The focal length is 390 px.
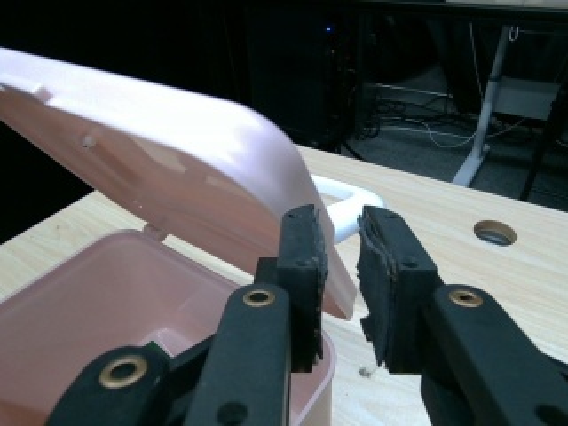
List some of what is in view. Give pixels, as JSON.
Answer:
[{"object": "lid", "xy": [151, 160]}]

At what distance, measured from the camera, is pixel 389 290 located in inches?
2.90

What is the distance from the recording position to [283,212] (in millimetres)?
100

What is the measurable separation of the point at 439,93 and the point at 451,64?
0.771ft

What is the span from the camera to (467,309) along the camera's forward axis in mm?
62

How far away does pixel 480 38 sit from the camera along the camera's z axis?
1.508 metres

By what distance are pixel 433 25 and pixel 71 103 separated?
77.84 inches

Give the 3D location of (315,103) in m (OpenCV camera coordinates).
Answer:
(0.137, -0.474, 1.672)

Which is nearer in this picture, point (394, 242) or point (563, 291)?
point (394, 242)

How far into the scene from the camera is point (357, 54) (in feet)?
5.245

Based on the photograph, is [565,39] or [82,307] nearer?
[82,307]

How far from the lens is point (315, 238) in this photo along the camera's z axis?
0.083 metres

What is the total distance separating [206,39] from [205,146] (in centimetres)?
160.2

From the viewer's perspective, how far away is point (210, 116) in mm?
101

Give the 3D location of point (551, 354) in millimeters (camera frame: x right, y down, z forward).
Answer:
(239, 127, 331)

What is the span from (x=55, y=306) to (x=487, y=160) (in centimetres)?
176.7

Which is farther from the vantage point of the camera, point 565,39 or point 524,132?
point 524,132

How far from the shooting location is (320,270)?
75 millimetres
